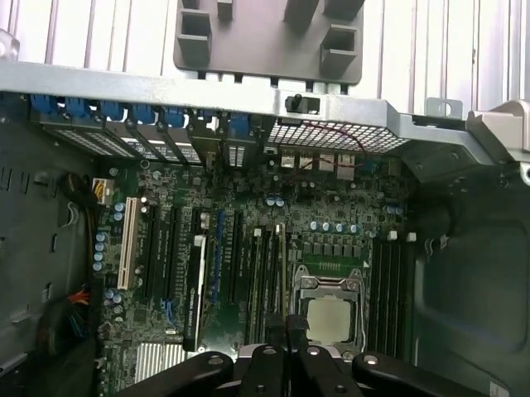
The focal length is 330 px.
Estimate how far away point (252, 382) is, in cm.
9.0
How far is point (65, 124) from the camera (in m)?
0.213
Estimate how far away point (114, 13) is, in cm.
35.1
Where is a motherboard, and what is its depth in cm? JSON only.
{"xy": [204, 254], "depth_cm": 25.5}
